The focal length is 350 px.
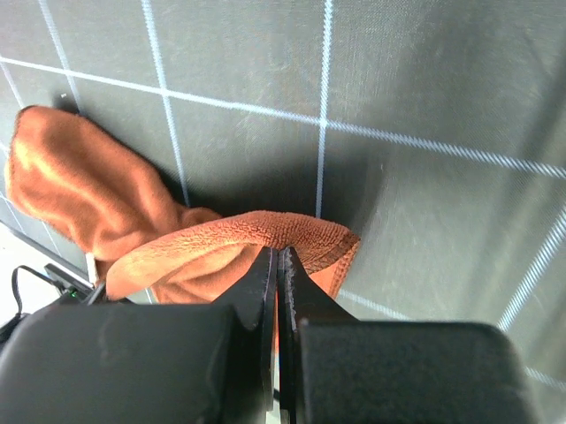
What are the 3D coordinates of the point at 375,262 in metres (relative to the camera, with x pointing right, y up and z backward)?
(0.051, -0.029, -0.194)

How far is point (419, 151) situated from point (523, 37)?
52mm

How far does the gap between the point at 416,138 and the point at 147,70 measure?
0.165 m

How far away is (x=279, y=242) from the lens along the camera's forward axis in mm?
147

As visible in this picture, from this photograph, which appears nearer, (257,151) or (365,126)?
(365,126)

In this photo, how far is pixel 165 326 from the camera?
0.034 meters

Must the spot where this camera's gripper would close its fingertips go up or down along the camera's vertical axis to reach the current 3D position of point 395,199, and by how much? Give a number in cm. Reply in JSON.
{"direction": "up", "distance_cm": 2.4}

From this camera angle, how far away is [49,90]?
28.7cm

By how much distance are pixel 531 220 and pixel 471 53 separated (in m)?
0.070

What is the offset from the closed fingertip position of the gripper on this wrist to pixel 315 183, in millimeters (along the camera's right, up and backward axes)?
(19, 33, -38)

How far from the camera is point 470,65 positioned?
4.84 inches

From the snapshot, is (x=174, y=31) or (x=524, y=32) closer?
(x=524, y=32)

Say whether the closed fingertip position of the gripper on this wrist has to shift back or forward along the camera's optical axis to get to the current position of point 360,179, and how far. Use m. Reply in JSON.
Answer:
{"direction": "forward", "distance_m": 0.022}

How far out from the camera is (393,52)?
0.134 meters

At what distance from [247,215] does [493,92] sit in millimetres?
110

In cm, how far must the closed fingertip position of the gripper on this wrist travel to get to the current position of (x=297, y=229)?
1.4

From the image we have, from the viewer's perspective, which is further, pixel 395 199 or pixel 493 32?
pixel 395 199

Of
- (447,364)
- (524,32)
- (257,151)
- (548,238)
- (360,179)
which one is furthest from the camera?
(257,151)

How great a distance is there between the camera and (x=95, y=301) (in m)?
0.279

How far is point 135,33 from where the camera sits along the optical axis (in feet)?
0.660

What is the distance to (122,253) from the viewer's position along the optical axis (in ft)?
0.836

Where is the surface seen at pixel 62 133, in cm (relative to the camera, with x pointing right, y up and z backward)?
(-16.9, 5.9, -26.1)

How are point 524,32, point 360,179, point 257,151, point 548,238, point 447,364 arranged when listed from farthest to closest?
point 257,151 > point 360,179 > point 548,238 > point 524,32 > point 447,364

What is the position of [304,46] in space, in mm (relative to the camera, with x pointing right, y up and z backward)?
(9, 73, -152)

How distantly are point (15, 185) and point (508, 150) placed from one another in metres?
0.321

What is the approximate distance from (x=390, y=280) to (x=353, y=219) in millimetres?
42

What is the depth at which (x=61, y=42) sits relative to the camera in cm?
24.5
